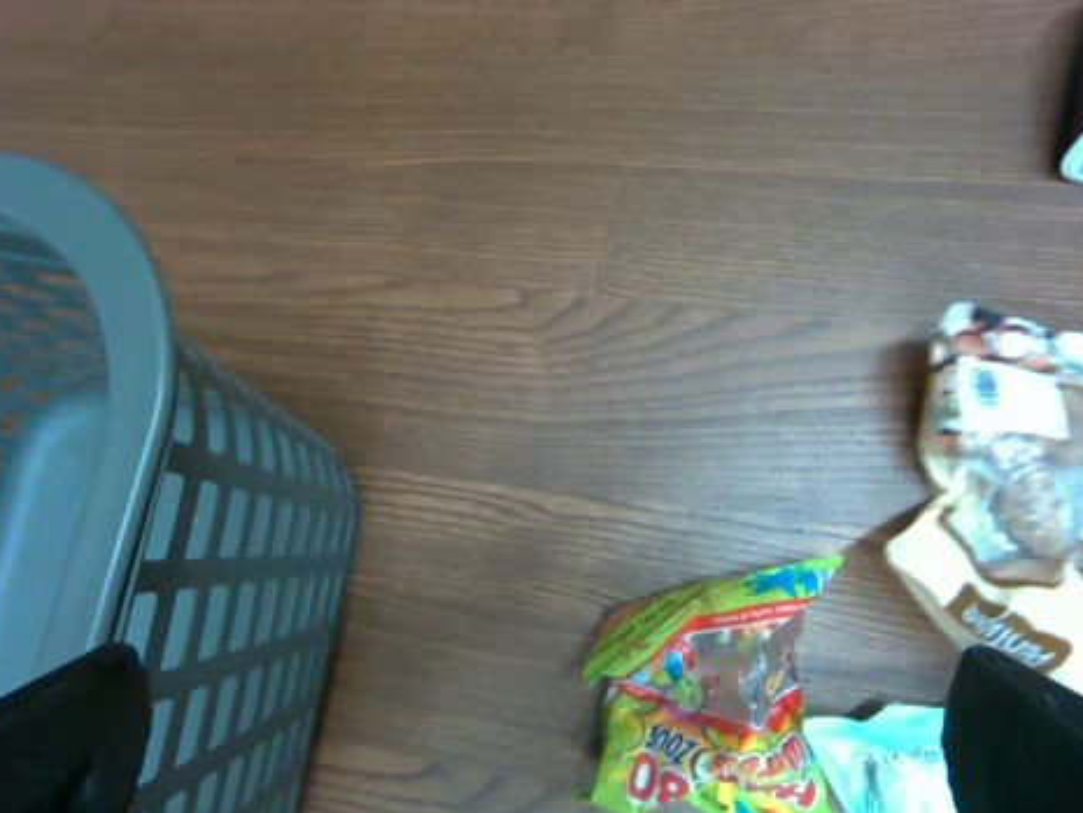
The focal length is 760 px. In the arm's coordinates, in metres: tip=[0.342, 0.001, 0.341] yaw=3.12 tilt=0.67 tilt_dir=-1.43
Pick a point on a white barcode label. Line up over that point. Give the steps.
White barcode label: at (1011, 399)
Going straight down, the gripper lands at: (608, 601)
Offset right in the picture ≈ 0.212 m
Offset up in the picture ≈ 0.108 m
Picture right, in the arm's axes = (cos(yaw), sin(yaw)) = (cos(3.12), sin(3.12)) = (-1.000, 0.022)
Picture up, in the arm's axes = (-sin(yaw), cos(yaw)) = (-0.022, -1.000)
Move = offset right × picture right + offset up × picture up = 0.212 × (-1.000, 0.022) + 0.108 × (-0.022, -1.000) = (-0.214, -0.103) m
New position = tip + move = (0.342, 0.001) + (-0.214, -0.103) = (0.128, -0.102) m
Distance to move = √((-0.214)² + (-0.103)²) = 0.237 m
Lined up before moving (within 0.02 m)? 0.237 ≥ 0.02, so no
